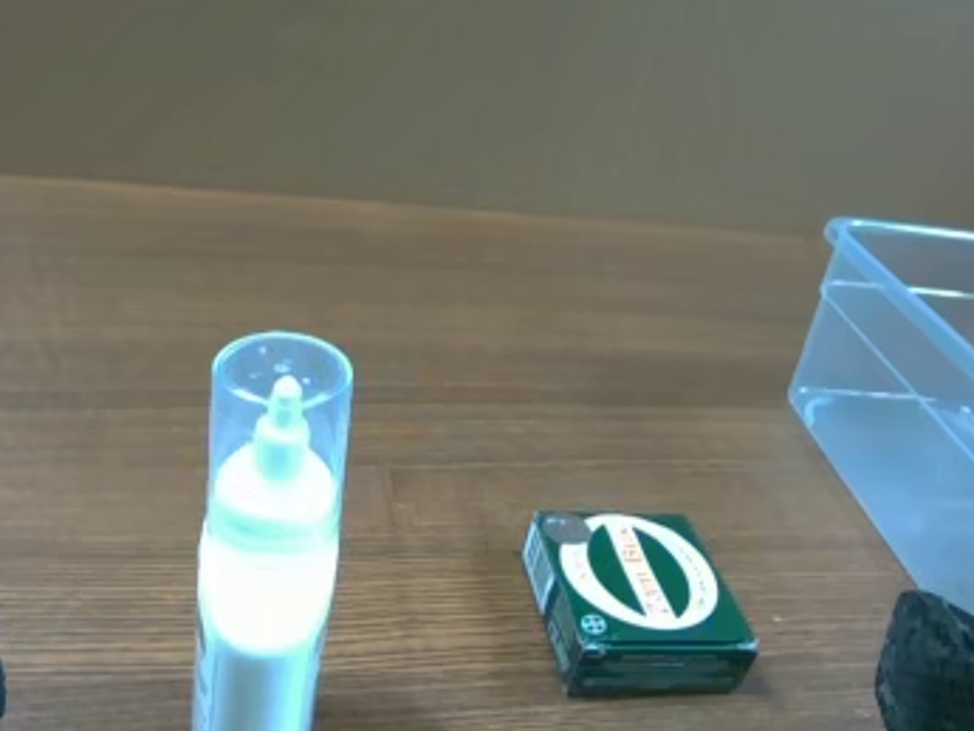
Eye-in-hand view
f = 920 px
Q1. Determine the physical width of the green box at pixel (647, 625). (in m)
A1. 0.068 m

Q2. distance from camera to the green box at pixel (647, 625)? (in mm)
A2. 300 mm

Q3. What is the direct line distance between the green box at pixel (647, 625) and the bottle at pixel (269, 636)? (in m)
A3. 0.162 m

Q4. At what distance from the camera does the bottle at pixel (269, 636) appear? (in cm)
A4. 18.0 cm

